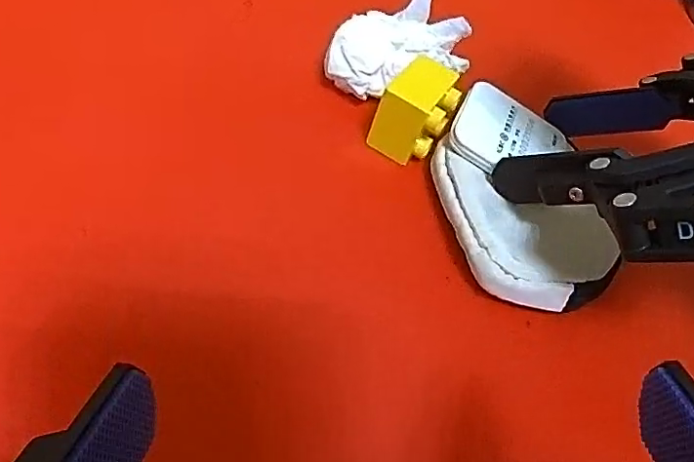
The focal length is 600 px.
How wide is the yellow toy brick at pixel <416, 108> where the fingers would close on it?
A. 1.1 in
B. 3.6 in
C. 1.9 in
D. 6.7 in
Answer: A
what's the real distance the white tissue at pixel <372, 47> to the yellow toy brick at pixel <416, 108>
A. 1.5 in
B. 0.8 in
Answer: A
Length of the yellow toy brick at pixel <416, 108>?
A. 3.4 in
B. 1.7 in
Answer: B
